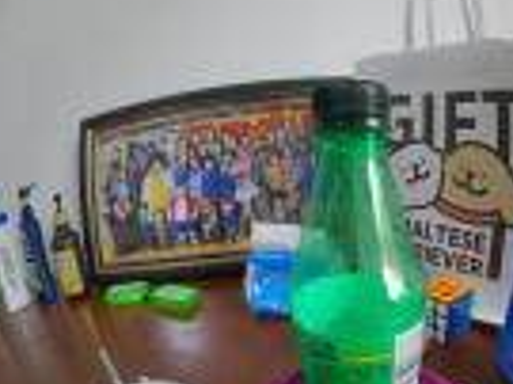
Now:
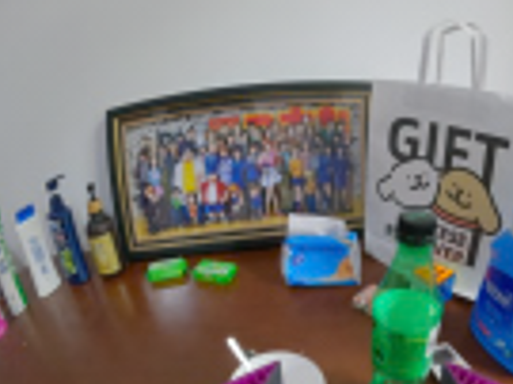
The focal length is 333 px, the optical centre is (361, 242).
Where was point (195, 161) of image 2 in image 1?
[164, 173]
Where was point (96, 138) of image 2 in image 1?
[71, 152]
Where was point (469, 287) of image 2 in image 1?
[494, 308]
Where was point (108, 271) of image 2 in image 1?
[71, 291]
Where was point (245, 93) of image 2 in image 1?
[219, 95]
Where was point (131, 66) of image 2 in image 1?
[109, 77]
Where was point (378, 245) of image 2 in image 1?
hidden
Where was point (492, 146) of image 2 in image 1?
[504, 104]
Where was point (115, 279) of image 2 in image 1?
[79, 301]
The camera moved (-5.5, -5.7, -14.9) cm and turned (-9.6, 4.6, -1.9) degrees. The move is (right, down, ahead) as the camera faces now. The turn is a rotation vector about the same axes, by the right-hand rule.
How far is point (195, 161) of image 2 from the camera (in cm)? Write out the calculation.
Same point in image 1: (164, 173)
Lens distortion: too large to triangulate
Estimated depth ≈ 62.8 cm
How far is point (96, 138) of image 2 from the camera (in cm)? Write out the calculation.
Same point in image 1: (71, 152)
Lens distortion: too large to triangulate
Estimated depth ≈ 56.6 cm
